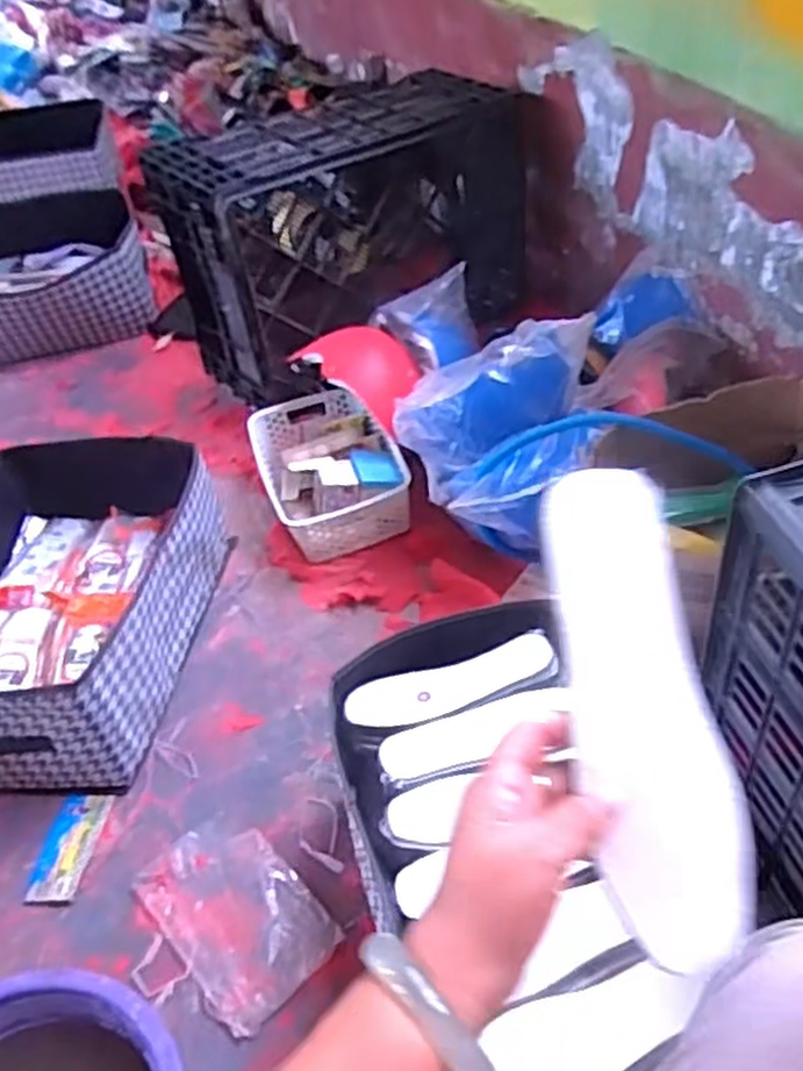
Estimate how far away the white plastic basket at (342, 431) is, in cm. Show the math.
Endpoints: (307, 396), (359, 551)
Actual span ≈ 25.3 cm
Span in the image = √((359 - 307)² + (551 - 396)²) = 163 px
Focal length ≈ 840 px
Depth = focal length · actual span / span in the image = 840 · 25.3 / 163 = 130.4 cm
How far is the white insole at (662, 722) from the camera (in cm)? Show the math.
Endpoints: (583, 469), (703, 973)
Actual span ≈ 24.4 cm
Span in the image = √((703 - 583)² + (973 - 469)²) = 518 px
Depth = focal length · actual span / span in the image = 840 · 24.4 / 518 = 39.6 cm
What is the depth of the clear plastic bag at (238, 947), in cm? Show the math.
Endpoints: (168, 848), (295, 992)
Actual span ≈ 19.7 cm
Span in the image = √((295 - 168)² + (992 - 848)²) = 192 px
Depth = focal length · actual span / span in the image = 840 · 19.7 / 192 = 86.2 cm
